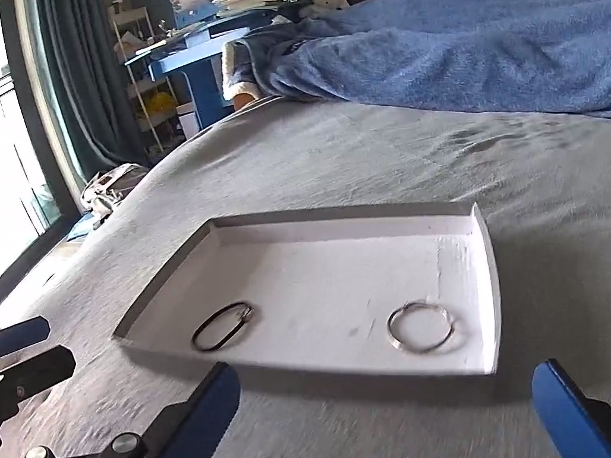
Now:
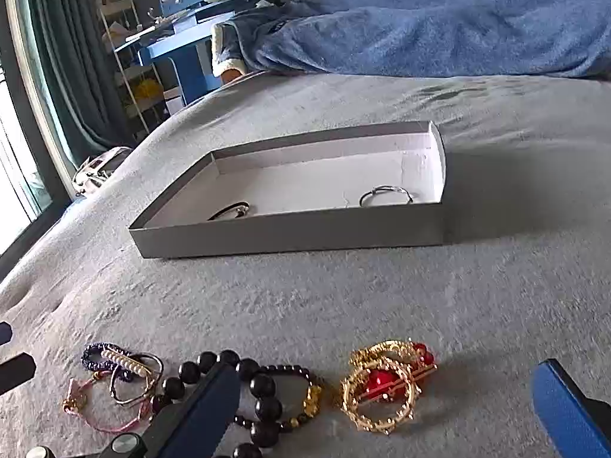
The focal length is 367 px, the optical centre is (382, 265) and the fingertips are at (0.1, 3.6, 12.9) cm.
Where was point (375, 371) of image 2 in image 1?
out of view
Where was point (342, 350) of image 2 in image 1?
out of view
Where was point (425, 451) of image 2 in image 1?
out of view
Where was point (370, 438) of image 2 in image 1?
out of view
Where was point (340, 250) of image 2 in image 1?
[365, 403]
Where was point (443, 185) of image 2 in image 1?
[497, 332]
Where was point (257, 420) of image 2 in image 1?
out of view
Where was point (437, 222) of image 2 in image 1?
[486, 380]
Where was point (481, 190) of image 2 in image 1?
[535, 310]
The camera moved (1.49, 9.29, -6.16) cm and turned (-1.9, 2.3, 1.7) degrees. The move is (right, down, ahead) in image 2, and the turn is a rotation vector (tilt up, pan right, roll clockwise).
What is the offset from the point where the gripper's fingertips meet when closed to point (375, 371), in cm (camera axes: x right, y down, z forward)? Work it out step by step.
Match in image 1: out of view, so can't triangulate
Estimated depth ≈ 18.5 cm
Right of the camera ≈ -0.3 cm
Down from the camera ≈ 5.5 cm
Offset = (right, down, depth) − fingertips = (-0.3, 5.5, 18.5) − (0.1, 3.6, 12.9) = (-0.4, 1.9, 5.6) cm
Between the fingers? no
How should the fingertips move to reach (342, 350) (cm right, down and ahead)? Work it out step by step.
Match in image 1: out of view, so can't triangulate
Estimated depth ≈ 21.1 cm
Right of the camera = (x − centre x) × depth ÷ focal length = (342 − 382) × 21.1 ÷ 367 = -2.3 cm
Down from the camera = (y − centre y) × depth ÷ focal length = (350 − 265) × 21.1 ÷ 367 = 4.9 cm
Offset = (right, down, depth) − fingertips = (-2.3, 4.9, 21.1) − (0.1, 3.6, 12.9) = (-2.4, 1.3, 8.2) cm
Between the fingers? no
